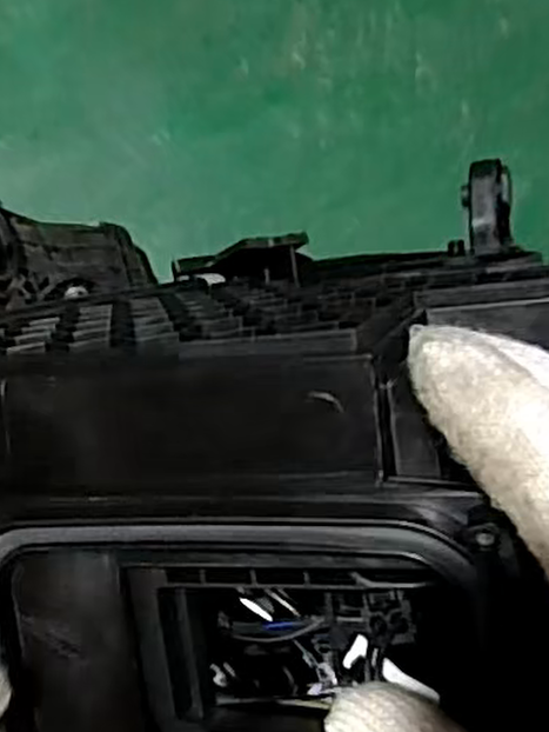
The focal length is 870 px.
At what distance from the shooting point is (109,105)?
0.852 meters

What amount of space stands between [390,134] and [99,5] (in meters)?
0.319

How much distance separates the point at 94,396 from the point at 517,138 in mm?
714

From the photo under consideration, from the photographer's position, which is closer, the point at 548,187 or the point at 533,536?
the point at 533,536

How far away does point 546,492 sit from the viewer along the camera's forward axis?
0.587ft

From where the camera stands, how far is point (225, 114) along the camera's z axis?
0.859 m

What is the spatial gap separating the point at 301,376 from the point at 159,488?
0.172 feet

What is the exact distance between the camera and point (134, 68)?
862mm

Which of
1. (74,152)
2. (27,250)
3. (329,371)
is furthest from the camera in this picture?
(74,152)

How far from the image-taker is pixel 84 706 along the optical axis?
0.852 feet

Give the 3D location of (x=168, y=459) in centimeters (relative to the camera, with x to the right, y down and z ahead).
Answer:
(-3.0, 2.6, 24.1)

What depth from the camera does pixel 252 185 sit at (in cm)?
84.8

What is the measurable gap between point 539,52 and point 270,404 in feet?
2.513

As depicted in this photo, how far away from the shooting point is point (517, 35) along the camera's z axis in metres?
0.884

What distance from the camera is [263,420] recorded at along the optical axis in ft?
0.761

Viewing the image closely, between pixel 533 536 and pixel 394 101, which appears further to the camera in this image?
pixel 394 101

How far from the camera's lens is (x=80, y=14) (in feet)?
2.859

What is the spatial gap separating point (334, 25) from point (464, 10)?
0.408ft

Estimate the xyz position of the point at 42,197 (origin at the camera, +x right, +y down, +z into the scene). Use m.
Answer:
(-0.226, -0.163, 0.829)

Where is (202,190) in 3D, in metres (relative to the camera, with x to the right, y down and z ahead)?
(-0.072, -0.169, 0.846)

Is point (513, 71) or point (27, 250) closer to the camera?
point (27, 250)

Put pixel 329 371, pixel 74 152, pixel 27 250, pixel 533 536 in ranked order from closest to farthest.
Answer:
pixel 533 536
pixel 329 371
pixel 27 250
pixel 74 152

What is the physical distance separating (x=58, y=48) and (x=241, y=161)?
0.220 m
